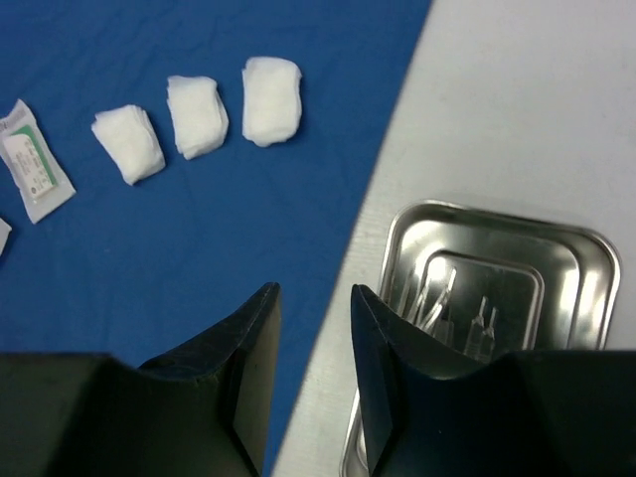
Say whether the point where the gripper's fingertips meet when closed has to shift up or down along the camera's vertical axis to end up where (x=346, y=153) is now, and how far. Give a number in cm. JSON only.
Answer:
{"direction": "up", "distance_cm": 9.3}

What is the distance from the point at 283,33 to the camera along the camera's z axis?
0.372 metres

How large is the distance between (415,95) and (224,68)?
0.187 meters

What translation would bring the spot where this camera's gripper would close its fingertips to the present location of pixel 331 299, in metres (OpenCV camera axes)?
(0.016, 0.036, 0.194)

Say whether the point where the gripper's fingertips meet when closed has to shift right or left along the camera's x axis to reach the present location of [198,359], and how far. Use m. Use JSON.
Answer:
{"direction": "left", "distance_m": 0.020}

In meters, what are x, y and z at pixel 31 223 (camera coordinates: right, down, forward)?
(-0.308, -0.015, 0.419)

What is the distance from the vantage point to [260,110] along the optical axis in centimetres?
35.2

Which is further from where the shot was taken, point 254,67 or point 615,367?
point 254,67

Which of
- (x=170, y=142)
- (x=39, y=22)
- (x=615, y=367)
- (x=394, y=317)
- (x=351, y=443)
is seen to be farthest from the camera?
(x=39, y=22)

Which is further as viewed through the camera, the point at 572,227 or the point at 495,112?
the point at 495,112

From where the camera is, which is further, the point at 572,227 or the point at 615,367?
the point at 572,227

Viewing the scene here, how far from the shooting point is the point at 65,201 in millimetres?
410

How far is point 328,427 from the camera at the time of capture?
0.336 metres

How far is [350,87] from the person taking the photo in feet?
1.156

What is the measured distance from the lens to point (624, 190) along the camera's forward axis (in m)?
0.303

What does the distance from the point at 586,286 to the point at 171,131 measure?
391 mm

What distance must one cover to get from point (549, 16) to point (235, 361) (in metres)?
0.387

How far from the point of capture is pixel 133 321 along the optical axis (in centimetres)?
38.2

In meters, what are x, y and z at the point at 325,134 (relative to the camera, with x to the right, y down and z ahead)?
(0.009, -0.093, 0.354)

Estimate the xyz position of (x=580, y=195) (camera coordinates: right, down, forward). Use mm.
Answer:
(211, -33, 309)

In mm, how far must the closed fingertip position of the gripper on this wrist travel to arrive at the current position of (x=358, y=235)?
200

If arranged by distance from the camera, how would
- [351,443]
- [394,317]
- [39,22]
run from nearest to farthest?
[394,317] < [351,443] < [39,22]

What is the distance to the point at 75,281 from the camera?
1.316 ft

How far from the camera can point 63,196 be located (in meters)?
0.410

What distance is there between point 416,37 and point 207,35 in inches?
8.10

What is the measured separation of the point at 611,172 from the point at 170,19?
43.4 centimetres

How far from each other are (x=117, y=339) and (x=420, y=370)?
0.392 meters
